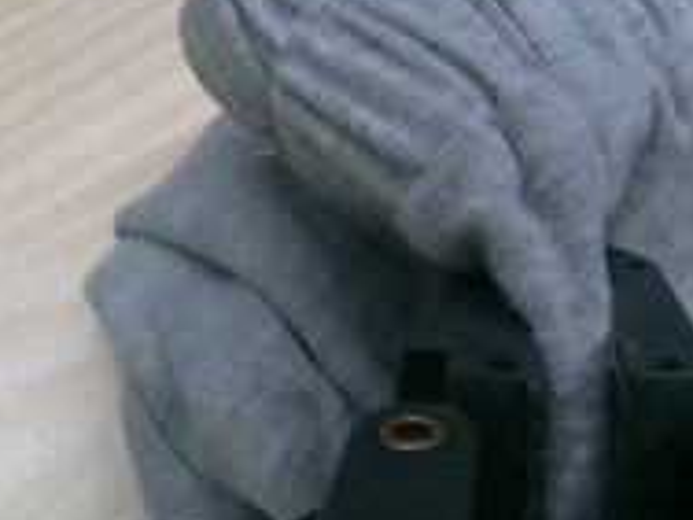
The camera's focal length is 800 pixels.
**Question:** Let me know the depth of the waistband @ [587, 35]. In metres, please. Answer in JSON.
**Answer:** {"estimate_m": 0.096}

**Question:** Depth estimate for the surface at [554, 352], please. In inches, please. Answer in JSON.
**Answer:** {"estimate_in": 3.3}

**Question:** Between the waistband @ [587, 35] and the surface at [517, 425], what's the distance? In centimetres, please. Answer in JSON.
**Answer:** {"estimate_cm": 5.0}

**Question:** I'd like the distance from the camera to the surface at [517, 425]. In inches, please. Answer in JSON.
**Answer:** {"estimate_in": 3.0}

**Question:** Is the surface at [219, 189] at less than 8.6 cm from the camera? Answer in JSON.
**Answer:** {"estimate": false}

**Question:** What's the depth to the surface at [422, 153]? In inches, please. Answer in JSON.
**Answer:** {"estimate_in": 3.5}

